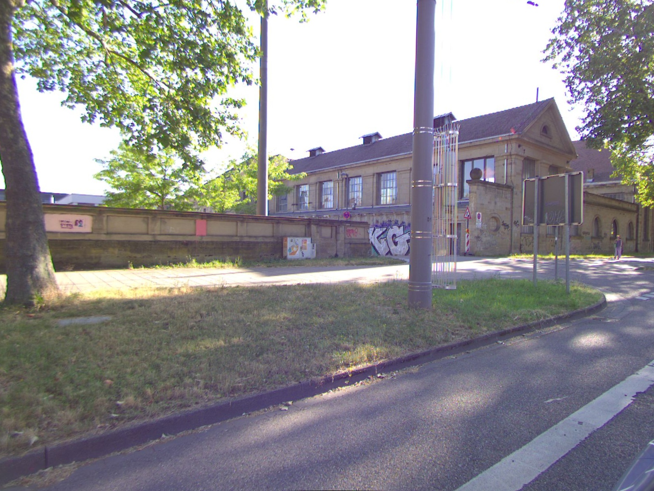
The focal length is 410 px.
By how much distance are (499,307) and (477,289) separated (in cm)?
200

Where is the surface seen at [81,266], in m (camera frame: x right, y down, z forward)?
(-6.99, 0.58, 11.71)

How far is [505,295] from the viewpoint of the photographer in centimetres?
843

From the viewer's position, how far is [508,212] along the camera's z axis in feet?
87.8

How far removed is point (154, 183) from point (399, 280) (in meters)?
13.0

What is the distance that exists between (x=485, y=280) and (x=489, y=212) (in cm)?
1560

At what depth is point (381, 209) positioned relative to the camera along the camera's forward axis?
102 feet

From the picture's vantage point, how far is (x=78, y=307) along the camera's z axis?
21.2 feet

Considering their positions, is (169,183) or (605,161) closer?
(169,183)

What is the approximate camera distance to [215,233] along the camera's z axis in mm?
14291

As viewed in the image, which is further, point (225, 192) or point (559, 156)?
point (559, 156)

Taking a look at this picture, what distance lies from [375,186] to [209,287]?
30.1 m

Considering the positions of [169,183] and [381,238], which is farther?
[381,238]

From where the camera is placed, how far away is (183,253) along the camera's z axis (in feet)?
44.3

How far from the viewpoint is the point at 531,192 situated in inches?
420

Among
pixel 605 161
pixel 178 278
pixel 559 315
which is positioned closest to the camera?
pixel 559 315

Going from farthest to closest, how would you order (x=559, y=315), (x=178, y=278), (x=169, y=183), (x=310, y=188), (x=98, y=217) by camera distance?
(x=310, y=188) > (x=169, y=183) > (x=98, y=217) > (x=178, y=278) > (x=559, y=315)

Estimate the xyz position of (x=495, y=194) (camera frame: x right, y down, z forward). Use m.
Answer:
(10.75, -3.09, 25.63)

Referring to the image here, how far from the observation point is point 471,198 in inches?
972

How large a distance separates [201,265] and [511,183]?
21777 mm

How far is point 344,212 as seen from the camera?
3362cm

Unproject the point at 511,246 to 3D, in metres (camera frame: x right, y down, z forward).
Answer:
(12.40, 0.10, 27.06)

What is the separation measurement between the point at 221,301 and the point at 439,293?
14.8 ft
